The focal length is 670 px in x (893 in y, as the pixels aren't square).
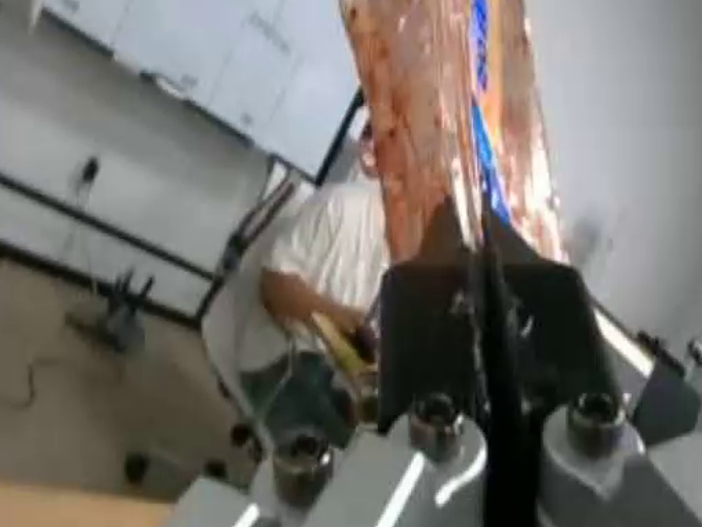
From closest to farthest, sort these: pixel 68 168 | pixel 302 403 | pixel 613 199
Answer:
1. pixel 302 403
2. pixel 68 168
3. pixel 613 199

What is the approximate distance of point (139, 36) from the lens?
2.60m

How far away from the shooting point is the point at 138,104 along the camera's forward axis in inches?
114.10

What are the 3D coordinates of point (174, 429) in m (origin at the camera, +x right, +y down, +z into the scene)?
(-0.685, 0.488, 2.721)

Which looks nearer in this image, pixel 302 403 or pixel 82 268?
pixel 302 403

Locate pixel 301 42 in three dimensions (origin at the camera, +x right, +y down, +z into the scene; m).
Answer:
(-0.211, -0.730, 2.987)

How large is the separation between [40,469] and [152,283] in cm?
120.5

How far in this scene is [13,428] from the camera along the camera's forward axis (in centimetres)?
217.3

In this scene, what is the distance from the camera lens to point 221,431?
2908mm

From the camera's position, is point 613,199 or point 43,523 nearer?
point 43,523

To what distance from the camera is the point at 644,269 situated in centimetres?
527.5

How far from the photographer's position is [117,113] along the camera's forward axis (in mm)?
2867

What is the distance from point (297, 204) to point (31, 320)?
4.054ft

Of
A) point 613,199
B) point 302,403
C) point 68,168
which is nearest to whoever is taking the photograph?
point 302,403

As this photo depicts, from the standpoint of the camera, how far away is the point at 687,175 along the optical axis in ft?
16.80

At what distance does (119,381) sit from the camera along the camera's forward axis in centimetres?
274.0

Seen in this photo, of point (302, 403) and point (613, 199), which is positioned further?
point (613, 199)

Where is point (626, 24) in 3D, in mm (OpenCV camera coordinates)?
(1742, -1134, 4109)

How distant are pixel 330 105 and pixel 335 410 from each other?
1649 millimetres

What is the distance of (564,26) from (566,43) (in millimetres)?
87

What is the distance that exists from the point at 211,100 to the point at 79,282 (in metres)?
0.85

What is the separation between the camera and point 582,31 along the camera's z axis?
391.5cm

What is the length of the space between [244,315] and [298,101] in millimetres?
1361
